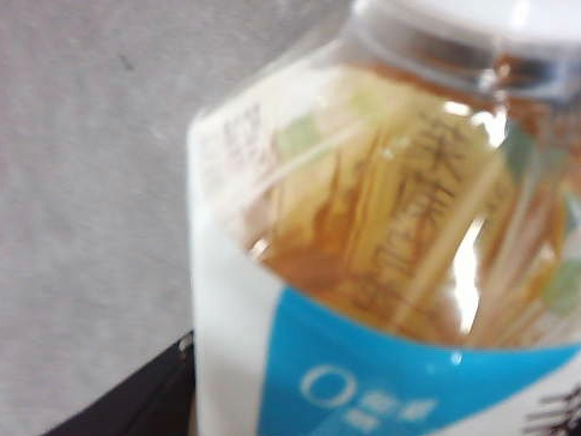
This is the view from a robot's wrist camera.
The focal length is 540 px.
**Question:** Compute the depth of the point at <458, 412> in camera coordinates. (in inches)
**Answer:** Roughly 2.9 inches from the viewpoint.

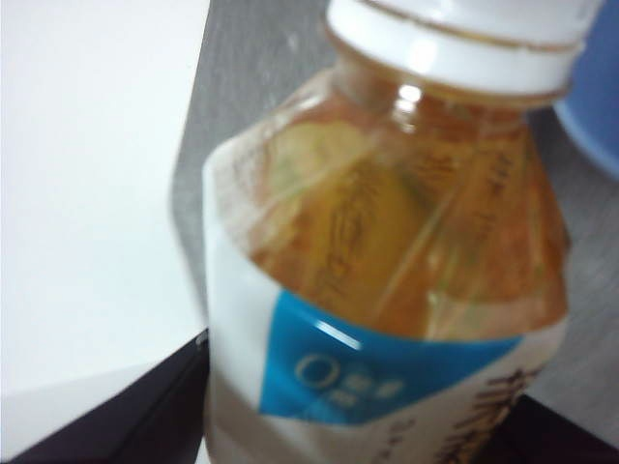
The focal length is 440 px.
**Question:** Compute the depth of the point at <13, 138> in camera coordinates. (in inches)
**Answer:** Roughly 22.8 inches from the viewpoint.

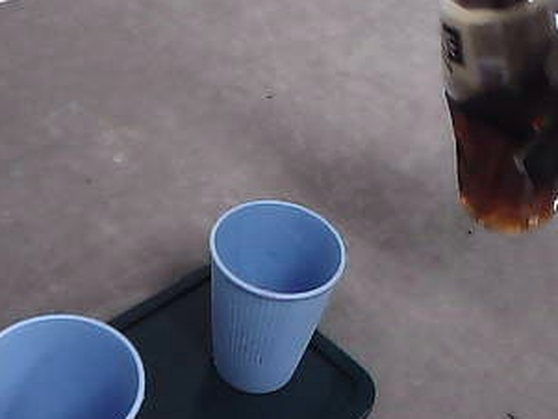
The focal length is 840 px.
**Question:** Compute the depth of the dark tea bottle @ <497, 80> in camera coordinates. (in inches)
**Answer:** Roughly 19.1 inches from the viewpoint.

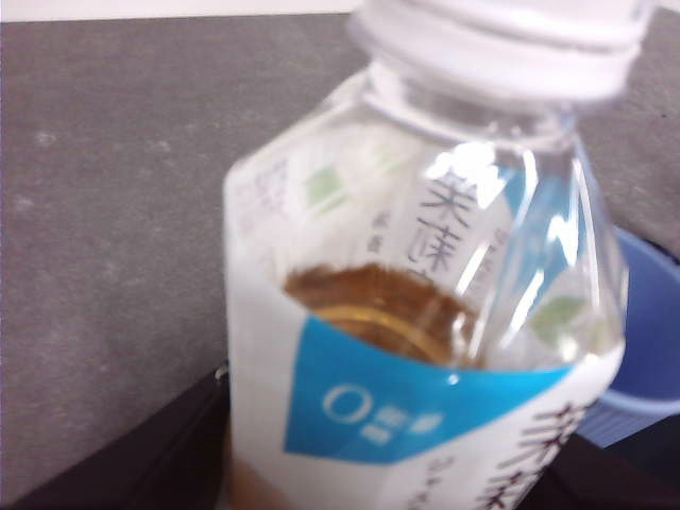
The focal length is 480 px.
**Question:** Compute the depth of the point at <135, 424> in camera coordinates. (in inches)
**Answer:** Roughly 9.1 inches from the viewpoint.

